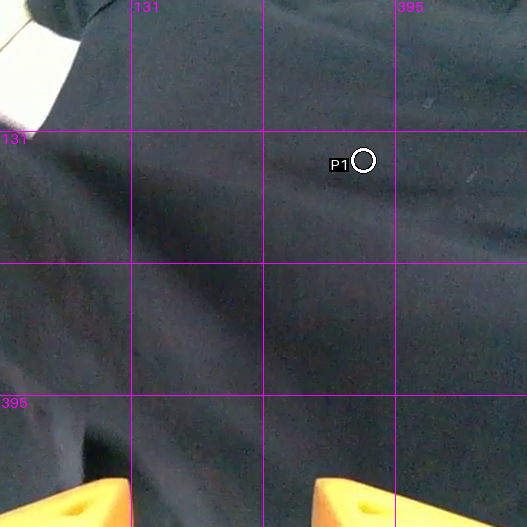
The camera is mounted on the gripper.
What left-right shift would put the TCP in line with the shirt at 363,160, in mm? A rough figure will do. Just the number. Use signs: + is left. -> -93
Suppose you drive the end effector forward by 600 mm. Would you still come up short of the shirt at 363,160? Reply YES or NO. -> NO
